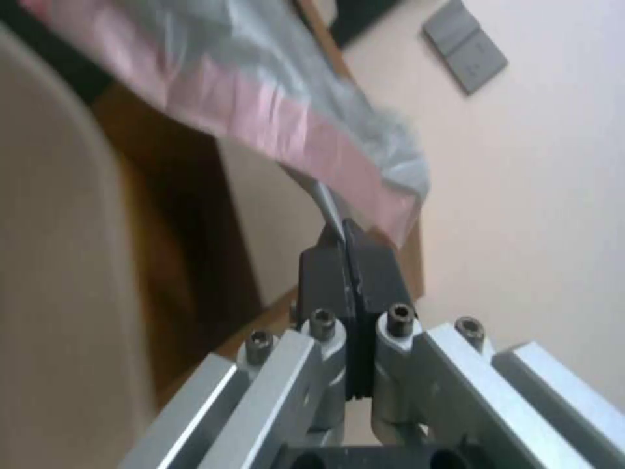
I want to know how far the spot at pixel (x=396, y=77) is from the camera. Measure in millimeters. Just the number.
709

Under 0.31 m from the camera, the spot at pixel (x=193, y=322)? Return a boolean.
false

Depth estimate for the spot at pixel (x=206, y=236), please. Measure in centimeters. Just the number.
73.2

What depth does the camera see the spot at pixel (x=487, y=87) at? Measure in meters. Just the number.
0.642

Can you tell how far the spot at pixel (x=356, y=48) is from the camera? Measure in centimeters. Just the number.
75.7

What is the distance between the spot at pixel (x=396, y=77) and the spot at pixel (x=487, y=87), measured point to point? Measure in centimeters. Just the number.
18.7

